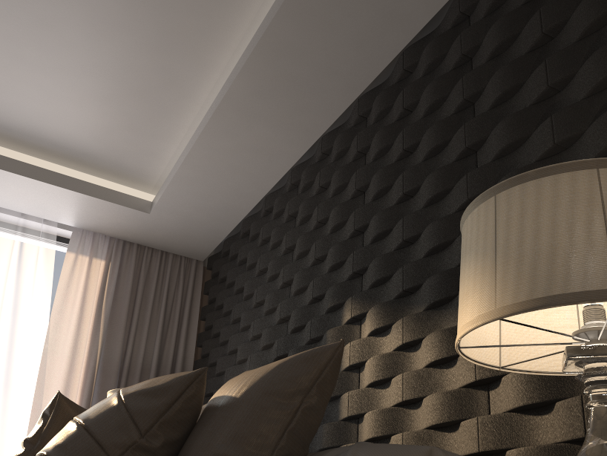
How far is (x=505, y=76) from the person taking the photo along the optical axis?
205cm

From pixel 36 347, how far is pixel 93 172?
117 cm

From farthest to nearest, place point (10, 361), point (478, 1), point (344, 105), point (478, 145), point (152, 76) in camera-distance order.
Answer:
1. point (10, 361)
2. point (152, 76)
3. point (344, 105)
4. point (478, 1)
5. point (478, 145)

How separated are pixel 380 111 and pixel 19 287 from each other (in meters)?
2.83

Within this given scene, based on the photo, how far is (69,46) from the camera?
3.30 metres

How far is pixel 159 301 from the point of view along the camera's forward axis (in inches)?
197

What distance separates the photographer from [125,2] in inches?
118

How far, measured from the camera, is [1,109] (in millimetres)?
3851

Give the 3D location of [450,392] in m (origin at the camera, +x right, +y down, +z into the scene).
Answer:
(0.45, 0.51, 1.96)

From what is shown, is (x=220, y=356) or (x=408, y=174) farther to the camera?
(x=220, y=356)

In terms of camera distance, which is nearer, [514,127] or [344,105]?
[514,127]

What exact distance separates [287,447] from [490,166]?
1058mm

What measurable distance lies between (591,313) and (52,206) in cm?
407

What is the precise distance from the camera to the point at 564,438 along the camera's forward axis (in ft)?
4.95

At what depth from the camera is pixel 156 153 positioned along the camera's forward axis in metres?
4.15

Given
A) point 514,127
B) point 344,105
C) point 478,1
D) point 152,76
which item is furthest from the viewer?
point 152,76

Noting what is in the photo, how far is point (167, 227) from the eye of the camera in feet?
15.4

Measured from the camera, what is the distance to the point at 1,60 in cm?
345

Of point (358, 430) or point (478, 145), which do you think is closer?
point (478, 145)

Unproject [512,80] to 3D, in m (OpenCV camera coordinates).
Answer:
(0.66, -0.47, 2.02)

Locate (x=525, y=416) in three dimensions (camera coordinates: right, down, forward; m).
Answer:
(0.59, 0.50, 1.68)

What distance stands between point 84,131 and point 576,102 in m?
3.00

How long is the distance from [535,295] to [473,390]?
112 cm
